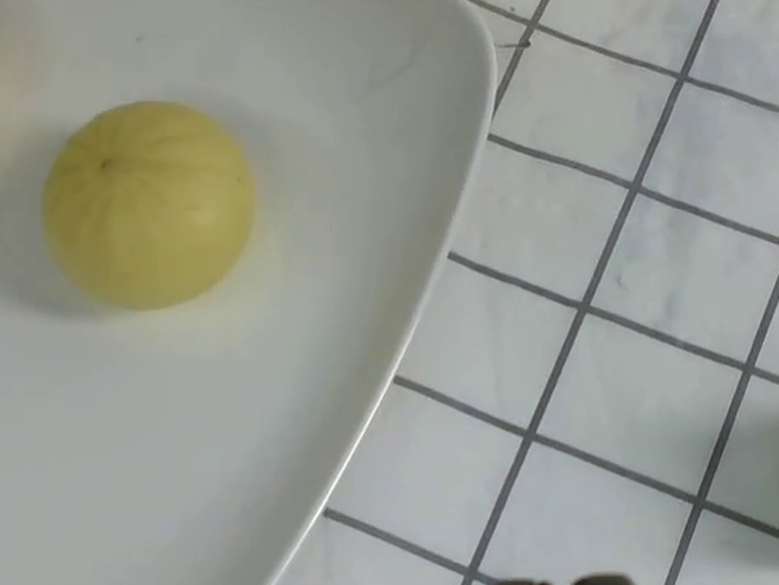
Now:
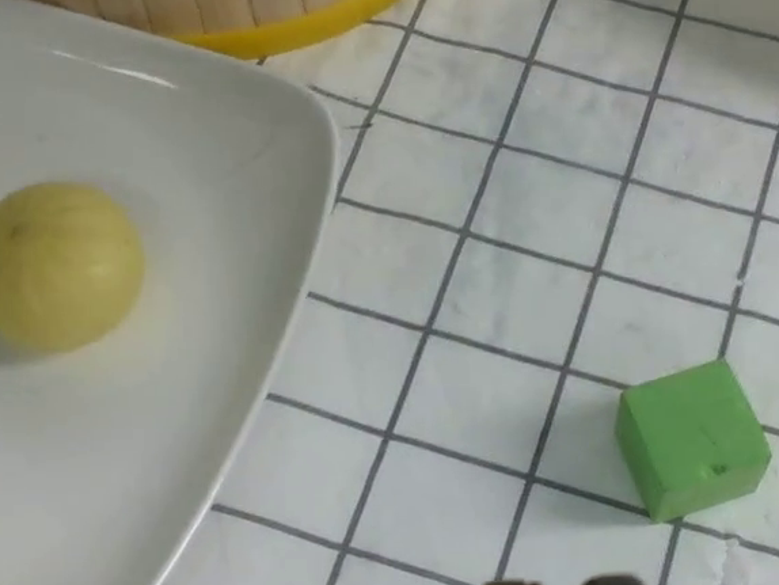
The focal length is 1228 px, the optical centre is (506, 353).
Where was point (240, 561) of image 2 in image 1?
[353, 575]
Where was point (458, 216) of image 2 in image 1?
[628, 166]
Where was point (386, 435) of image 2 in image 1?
[527, 435]
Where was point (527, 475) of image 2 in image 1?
[695, 499]
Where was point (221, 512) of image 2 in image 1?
[328, 518]
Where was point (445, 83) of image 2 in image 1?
out of view
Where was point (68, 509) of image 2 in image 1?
[156, 499]
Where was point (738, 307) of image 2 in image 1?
out of view
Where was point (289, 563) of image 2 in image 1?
out of view
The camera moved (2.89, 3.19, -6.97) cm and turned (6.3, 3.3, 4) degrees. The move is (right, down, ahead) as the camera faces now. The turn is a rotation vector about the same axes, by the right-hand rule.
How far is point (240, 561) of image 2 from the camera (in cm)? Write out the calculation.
Match in image 1: (353, 575)
Lens distortion: small
Without the rotation = (353, 575) rotated by (-6.3, -3.3, -4) degrees = (297, 734)
Parallax in y = 734 - 561 = 173 px
Pixels from centre = 734 - 353 = 381 px
Depth = (focal length × move down - pixels from centre × move ahead) / parallax = (1228 × 3.19 - 381 × (-6.97)) / 173 = (3917.32 - (-2655.57)) / 173 = 6572.89 / 173 = 38.0 cm
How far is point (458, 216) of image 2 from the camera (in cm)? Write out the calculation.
Match in image 1: (628, 166)
Lens distortion: small
Without the rotation = (628, 166) rotated by (-6.3, -3.3, -4) degrees = (548, 297)
Parallax in x = 548 - 458 = 90 px
Pixels from centre = 548 - 506 = 42 px
Depth = (focal length × move right - pixels from centre × move ahead) / parallax = (1228 × 2.89 - 42 × (-6.97)) / 90 = (3548.92 - (-292.74)) / 90 = 3841.66 / 90 = 42.7 cm
